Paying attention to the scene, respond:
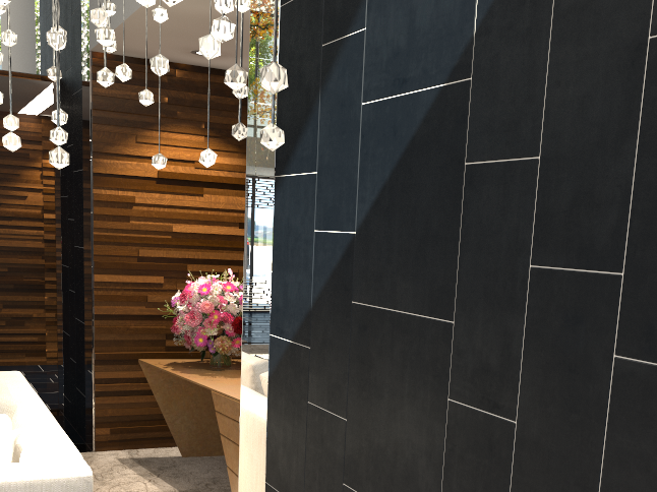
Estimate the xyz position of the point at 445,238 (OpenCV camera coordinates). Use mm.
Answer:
(285, -17, 2157)

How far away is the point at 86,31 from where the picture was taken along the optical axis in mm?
6459

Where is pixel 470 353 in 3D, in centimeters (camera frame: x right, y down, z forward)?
(33, 25, 203)

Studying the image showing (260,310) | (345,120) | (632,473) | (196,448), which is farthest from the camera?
(196,448)

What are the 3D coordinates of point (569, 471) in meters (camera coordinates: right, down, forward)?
(0.48, 0.44, 1.69)

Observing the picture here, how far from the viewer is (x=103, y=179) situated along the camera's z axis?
6.41 m

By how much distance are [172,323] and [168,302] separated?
0.16 metres

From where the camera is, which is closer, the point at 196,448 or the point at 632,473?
the point at 632,473

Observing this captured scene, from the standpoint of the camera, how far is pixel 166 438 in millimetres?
6615

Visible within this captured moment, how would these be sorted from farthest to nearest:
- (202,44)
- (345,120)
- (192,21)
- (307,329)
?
(192,21) > (307,329) > (345,120) > (202,44)

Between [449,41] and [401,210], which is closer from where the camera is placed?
[449,41]

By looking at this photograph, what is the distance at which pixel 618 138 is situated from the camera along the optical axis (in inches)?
64.6

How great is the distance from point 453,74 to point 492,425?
32.8 inches

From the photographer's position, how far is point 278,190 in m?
3.17

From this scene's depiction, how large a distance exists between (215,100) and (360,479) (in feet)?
15.2

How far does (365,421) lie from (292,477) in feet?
2.01

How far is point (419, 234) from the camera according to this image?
2.27m

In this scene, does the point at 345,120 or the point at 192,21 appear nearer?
the point at 345,120

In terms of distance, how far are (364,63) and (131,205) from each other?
4.19 metres

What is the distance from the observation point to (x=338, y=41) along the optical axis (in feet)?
9.06

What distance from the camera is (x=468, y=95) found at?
6.90 ft

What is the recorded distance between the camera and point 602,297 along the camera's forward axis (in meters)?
1.64

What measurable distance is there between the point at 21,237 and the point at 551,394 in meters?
9.39
